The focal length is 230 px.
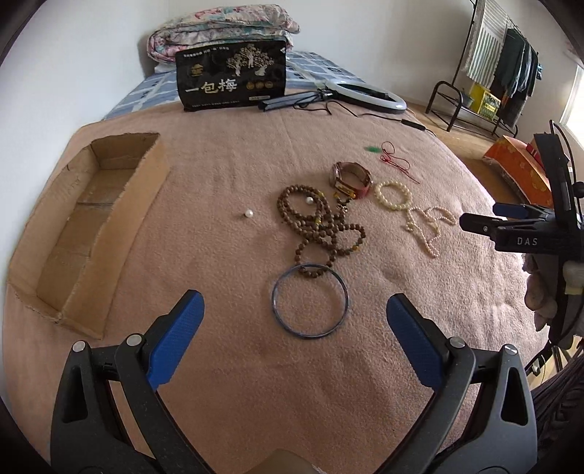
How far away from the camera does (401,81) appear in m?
1.529

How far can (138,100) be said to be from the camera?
54.2 centimetres

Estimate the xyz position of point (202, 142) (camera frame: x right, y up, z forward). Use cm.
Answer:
(-15.4, 15.0, 34.2)

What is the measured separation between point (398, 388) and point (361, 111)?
560 millimetres

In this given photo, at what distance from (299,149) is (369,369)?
0.313 meters

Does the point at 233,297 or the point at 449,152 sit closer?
the point at 233,297

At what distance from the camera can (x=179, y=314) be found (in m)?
0.084

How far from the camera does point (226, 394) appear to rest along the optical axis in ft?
0.459

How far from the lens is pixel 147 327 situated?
16.3 centimetres

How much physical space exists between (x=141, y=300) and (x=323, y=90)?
56.9cm

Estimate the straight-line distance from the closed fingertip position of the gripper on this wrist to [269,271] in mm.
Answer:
84

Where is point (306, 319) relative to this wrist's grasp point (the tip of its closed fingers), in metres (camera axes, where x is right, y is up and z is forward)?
(0.012, -0.044, 0.056)

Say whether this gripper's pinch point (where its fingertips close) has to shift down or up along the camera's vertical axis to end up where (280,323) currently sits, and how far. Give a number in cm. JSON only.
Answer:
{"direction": "down", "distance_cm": 4.6}

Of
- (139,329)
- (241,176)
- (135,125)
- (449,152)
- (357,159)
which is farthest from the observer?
(449,152)

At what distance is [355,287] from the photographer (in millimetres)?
210

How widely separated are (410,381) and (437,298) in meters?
0.099

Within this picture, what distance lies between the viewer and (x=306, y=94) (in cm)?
45.5

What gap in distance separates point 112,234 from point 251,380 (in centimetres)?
18.3

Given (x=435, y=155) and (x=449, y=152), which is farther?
(x=449, y=152)

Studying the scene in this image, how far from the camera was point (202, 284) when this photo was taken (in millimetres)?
196

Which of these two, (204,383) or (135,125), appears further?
(135,125)

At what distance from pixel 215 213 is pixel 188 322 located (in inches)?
6.87

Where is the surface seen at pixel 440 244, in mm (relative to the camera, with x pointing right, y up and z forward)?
(196, -20, 252)

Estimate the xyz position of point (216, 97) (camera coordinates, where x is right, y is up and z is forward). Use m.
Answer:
(-0.166, 0.287, 0.408)

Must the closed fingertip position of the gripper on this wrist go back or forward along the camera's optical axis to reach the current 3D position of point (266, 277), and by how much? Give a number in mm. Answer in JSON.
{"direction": "forward", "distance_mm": 77}

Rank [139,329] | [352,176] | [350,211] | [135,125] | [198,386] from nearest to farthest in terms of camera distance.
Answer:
[198,386] → [139,329] → [350,211] → [352,176] → [135,125]

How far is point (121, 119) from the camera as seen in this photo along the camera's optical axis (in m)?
0.398
